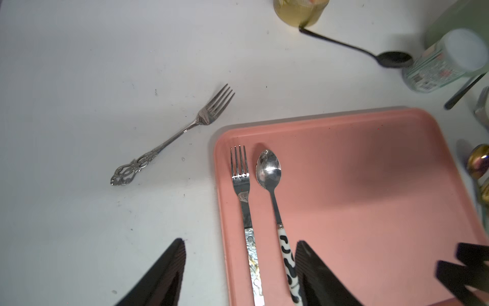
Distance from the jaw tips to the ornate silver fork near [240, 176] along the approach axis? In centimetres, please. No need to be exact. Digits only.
14
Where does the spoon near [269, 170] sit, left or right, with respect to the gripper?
right
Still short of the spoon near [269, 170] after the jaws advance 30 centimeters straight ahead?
No.
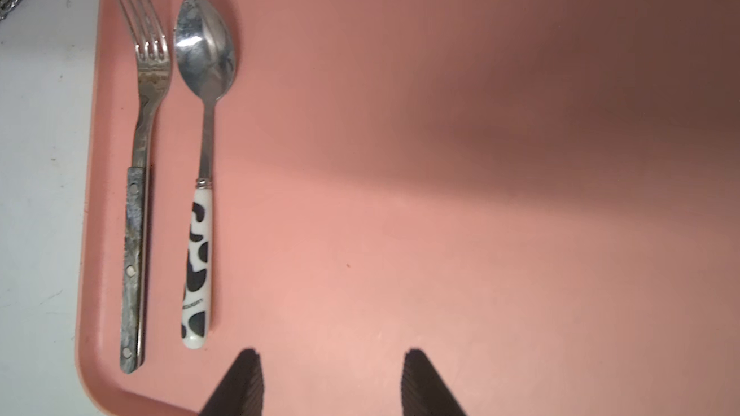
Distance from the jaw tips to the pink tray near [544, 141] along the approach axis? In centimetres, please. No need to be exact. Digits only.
10
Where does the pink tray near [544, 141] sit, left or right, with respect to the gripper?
right
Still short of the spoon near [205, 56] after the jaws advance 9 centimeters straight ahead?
Yes.
